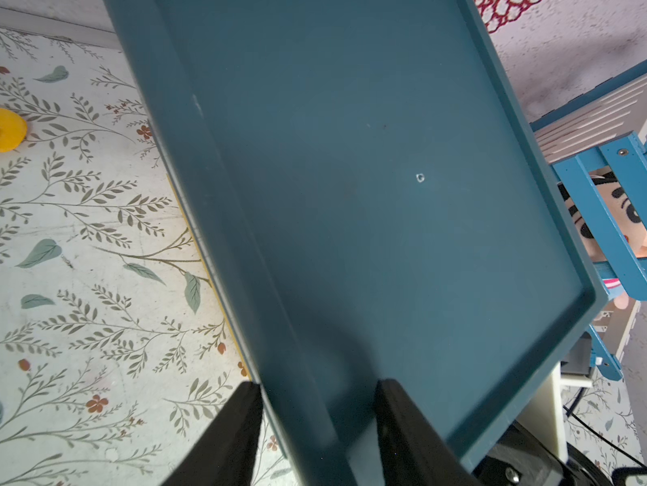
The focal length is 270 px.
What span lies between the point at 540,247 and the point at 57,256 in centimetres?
36.7

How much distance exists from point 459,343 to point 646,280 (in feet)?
1.12

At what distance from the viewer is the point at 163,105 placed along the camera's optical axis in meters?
0.08

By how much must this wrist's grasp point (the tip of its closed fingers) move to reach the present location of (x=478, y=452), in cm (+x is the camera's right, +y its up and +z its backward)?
(5.6, -2.2, -0.4)

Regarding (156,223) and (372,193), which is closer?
(372,193)

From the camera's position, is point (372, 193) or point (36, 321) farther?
point (36, 321)

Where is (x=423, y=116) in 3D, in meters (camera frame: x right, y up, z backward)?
(0.047, 0.055, -0.126)

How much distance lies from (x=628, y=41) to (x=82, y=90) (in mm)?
741

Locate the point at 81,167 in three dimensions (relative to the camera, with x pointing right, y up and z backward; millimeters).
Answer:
(-233, 69, -263)

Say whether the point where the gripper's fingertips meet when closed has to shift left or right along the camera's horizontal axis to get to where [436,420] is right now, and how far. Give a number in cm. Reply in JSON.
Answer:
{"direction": "right", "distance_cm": 4.1}

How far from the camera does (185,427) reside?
256mm

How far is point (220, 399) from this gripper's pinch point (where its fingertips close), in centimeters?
22.3

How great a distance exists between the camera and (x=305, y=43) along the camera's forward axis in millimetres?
107

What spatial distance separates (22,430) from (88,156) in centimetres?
22.5

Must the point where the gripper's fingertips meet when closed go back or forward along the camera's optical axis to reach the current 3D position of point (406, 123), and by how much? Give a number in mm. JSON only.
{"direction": "forward", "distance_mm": 24}

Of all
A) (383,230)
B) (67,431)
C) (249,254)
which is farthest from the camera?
(67,431)

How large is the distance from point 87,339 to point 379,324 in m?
0.28

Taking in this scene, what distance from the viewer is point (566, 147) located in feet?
1.08

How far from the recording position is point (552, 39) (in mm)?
395

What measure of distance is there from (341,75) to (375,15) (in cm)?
4.2

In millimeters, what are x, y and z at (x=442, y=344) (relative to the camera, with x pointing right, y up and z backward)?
(47, -37, -106)

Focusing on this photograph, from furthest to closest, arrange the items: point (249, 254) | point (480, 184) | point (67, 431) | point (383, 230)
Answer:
point (67, 431), point (480, 184), point (383, 230), point (249, 254)

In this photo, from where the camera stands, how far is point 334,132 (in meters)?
0.10

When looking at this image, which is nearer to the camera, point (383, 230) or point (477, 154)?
point (383, 230)

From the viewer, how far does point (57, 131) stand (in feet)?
0.86

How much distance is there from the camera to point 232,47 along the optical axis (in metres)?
0.10

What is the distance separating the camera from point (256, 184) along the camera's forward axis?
0.294 ft
